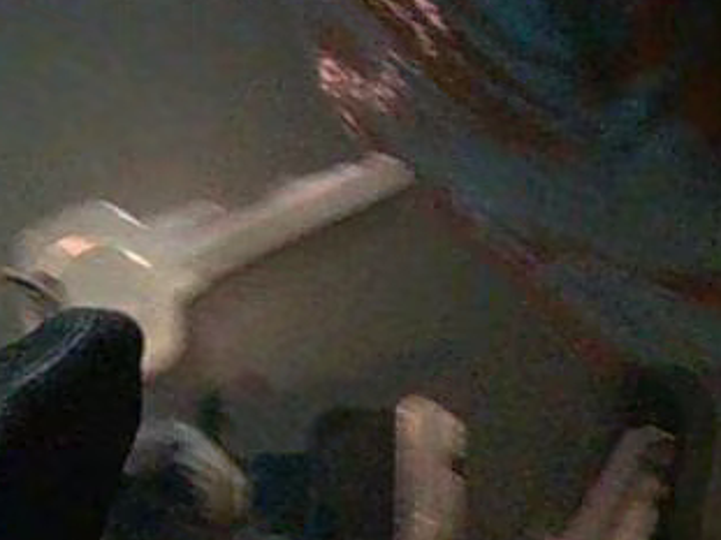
Operator: Camera-to-surface at (200,93) range?
Robot: 14.0 cm
Operator: camera to the surface at (79,61) distance pls
Robot: 14.3 cm
Operator: So how far away from us is the surface at (376,5) in this picture?
Robot: 14.3 cm
Operator: From this vantage point, how far off is the surface at (223,409)?
Robot: 12.8 cm
